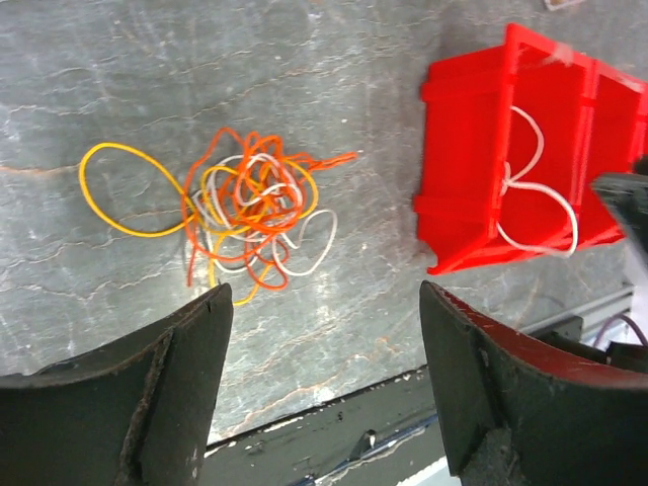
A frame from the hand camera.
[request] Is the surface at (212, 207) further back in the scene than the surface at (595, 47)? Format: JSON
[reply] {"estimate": false}
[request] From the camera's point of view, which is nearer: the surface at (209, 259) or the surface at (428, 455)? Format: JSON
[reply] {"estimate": "surface at (209, 259)"}
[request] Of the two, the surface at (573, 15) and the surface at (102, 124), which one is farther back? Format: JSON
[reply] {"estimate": "surface at (573, 15)"}
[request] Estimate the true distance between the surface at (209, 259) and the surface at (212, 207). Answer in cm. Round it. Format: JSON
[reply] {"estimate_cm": 4}
